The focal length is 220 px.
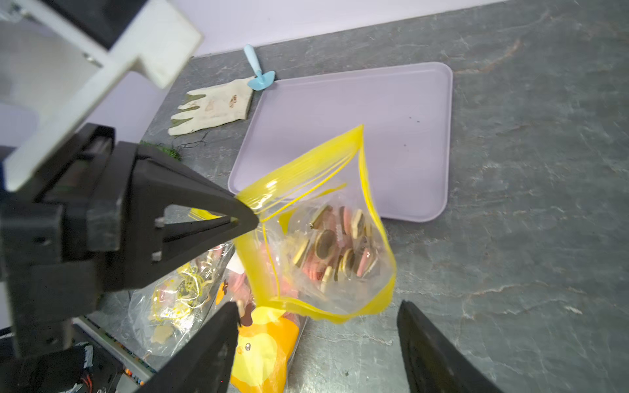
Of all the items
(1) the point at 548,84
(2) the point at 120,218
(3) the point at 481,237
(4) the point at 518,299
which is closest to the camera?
(2) the point at 120,218

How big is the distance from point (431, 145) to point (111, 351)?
64.0 cm

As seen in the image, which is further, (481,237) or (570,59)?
(570,59)

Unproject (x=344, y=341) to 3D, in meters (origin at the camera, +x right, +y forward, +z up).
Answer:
(0.037, 0.277, -0.177)

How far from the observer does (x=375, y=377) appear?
254 millimetres

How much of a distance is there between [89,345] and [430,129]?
27.56 inches

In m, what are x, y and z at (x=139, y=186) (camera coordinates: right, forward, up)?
(-0.085, 0.106, 0.002)

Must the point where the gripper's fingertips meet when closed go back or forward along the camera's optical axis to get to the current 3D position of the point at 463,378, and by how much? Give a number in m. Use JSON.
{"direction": "back", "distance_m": 0.037}

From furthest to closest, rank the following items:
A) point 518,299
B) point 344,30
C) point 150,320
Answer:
point 344,30, point 150,320, point 518,299

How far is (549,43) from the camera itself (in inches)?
13.22

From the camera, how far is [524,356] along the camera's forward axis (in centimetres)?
22.1

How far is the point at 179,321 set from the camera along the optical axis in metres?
0.337

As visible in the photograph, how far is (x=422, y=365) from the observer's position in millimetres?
77

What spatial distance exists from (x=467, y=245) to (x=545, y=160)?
0.143m

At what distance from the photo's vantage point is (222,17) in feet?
1.987

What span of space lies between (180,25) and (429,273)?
312 mm

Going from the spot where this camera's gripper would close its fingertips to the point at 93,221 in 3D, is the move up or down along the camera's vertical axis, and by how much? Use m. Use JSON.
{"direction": "up", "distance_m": 0.040}

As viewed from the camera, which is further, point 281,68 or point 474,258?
point 281,68

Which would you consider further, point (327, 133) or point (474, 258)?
point (327, 133)

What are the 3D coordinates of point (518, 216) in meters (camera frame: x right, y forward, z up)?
(0.245, 0.265, -0.030)

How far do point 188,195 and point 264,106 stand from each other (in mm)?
424

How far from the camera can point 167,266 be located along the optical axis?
0.127 metres

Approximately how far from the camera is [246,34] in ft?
2.052

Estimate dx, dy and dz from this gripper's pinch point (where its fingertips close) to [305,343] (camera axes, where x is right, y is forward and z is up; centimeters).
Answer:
(-1.4, 19.7, -13.9)

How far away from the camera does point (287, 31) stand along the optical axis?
577 millimetres

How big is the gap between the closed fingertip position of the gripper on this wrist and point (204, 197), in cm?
8.7
